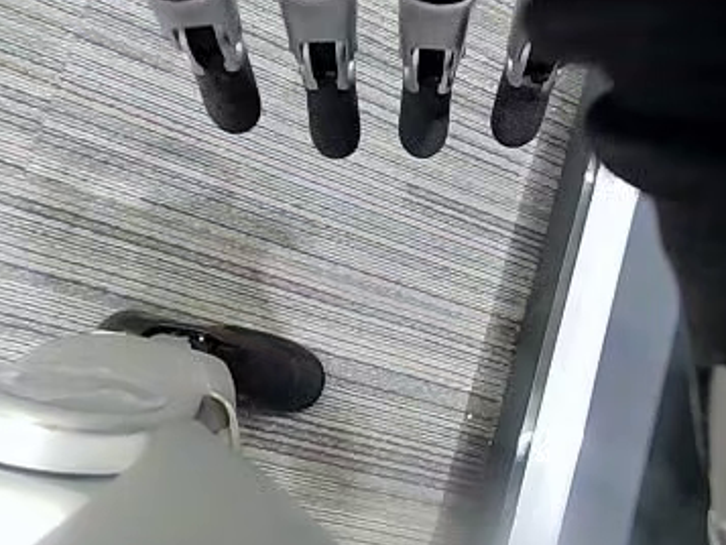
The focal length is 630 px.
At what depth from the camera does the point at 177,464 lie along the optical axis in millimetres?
147

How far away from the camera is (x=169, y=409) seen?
0.678ft

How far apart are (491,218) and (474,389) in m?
0.155

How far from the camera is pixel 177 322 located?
1.646 ft

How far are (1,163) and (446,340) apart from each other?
37.2 centimetres

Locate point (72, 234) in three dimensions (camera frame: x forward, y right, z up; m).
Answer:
(0.491, -0.216, 0.028)

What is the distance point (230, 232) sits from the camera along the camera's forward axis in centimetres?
51.7

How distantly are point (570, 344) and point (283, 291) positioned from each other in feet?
0.752

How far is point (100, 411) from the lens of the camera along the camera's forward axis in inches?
7.25

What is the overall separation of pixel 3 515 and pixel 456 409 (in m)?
0.432

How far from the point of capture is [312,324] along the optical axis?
0.528m

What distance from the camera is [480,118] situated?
572 millimetres

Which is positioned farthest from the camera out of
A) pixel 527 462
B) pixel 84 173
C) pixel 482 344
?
pixel 482 344

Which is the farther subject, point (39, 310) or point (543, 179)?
point (543, 179)

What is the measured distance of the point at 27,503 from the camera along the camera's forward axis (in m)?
0.164

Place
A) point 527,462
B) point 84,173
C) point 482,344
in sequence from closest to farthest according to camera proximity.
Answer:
1. point 527,462
2. point 84,173
3. point 482,344

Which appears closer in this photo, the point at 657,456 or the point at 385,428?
the point at 657,456

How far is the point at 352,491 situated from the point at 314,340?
12.9 cm

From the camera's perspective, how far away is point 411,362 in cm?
54.7

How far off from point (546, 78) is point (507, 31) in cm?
46.4

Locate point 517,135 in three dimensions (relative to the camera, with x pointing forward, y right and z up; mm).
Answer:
(189, 47, 41)

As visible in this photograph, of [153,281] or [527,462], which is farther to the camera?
[153,281]

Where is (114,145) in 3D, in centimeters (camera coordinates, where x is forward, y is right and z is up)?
(50.0, -18.9, 9.7)
